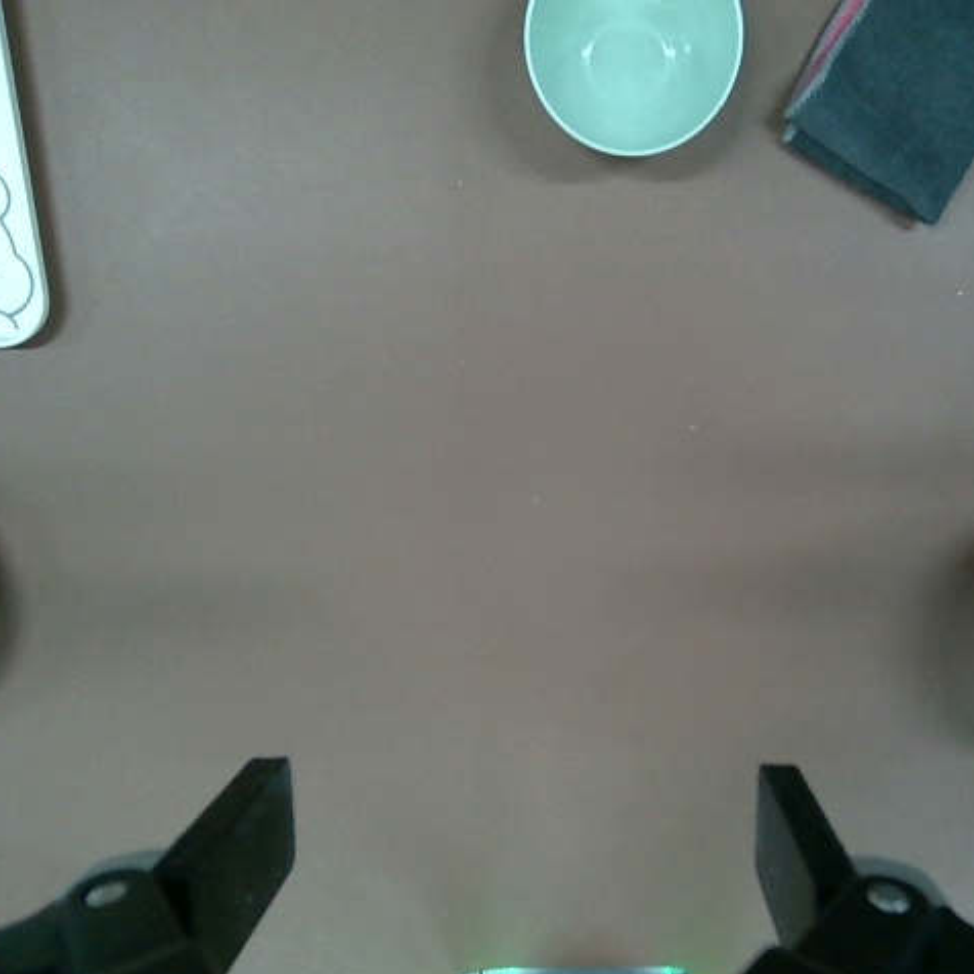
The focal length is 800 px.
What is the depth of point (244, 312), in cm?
52.0
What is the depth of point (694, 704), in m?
0.60
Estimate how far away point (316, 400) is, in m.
0.54
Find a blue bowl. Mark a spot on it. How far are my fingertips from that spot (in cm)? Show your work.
Where the fingertips would meet: at (532, 782), depth ~ 16.4 cm
Blue bowl: at (631, 76), depth ~ 48.0 cm
Forward = object depth - fingertip depth = 48.0 - 16.4 = 31.6 cm
Right of the fingertips ~ 4.0 cm
Down from the fingertips ~ -31.5 cm
Distance = sqrt(forward**2 + right**2 + down**2) = sqrt(31.6**2 + 4.0**2 + (-31.5)**2) = 44.8 cm
